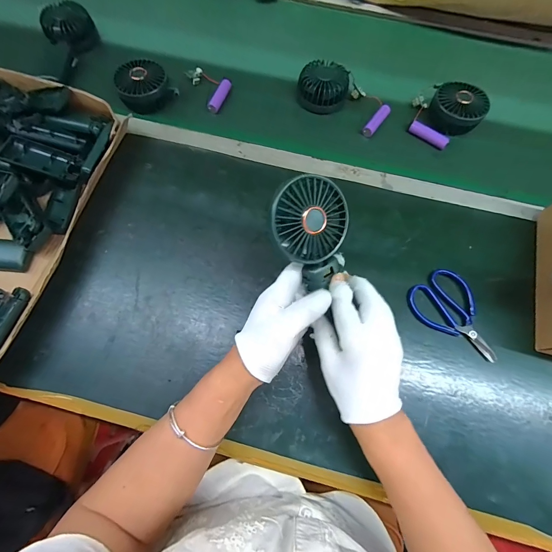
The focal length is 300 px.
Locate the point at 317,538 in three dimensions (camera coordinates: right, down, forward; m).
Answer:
(0.036, 0.223, 0.258)

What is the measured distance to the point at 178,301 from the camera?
41.1 centimetres

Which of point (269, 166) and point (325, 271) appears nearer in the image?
point (325, 271)

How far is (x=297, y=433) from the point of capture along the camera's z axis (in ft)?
1.193

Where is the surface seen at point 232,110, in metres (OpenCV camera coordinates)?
(-0.081, -0.306, 0.562)

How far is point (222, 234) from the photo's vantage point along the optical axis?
447 mm

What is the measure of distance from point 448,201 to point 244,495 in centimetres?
51.0

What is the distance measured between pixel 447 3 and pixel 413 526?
33.78 inches

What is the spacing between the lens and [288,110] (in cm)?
57.0

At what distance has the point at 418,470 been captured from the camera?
0.958ft

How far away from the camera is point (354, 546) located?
0.289m

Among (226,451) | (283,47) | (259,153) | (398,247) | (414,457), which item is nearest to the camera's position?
(414,457)

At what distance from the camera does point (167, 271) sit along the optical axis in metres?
0.422

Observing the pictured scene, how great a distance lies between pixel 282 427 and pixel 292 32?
31.17 inches

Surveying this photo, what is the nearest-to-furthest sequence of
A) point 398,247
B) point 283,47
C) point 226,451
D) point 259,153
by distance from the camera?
point 226,451 → point 398,247 → point 259,153 → point 283,47

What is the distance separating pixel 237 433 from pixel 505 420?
324 millimetres

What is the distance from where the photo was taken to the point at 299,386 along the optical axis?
1.244 ft

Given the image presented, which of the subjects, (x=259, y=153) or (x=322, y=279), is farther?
(x=259, y=153)

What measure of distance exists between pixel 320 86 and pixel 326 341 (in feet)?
1.377

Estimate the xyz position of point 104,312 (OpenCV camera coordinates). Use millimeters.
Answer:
(-228, 48, 403)

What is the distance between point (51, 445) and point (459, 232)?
2.314ft

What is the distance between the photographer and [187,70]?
21.14 inches
